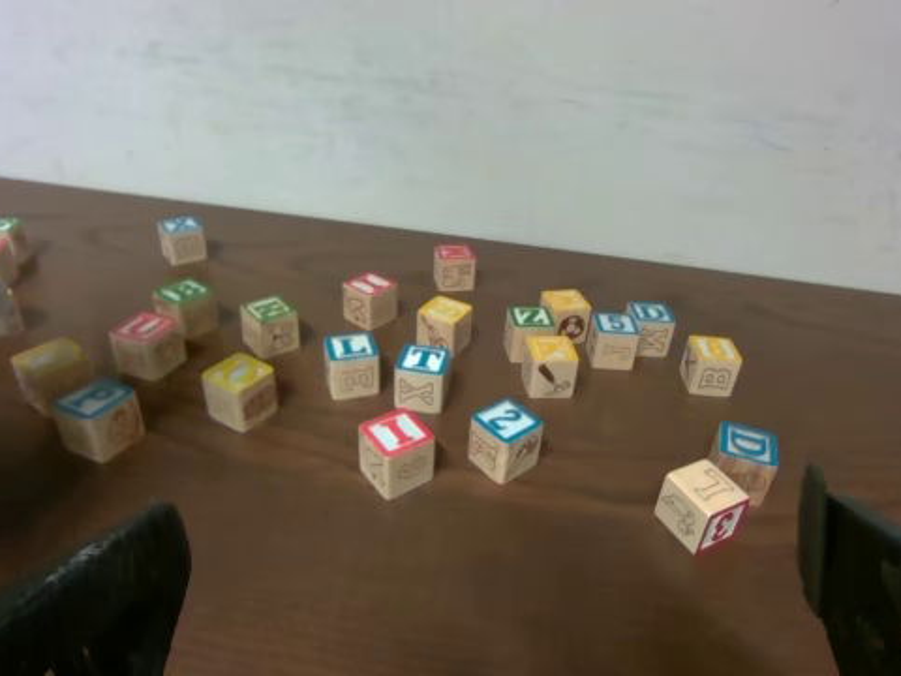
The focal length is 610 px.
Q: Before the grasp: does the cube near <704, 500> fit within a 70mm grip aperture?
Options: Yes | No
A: Yes
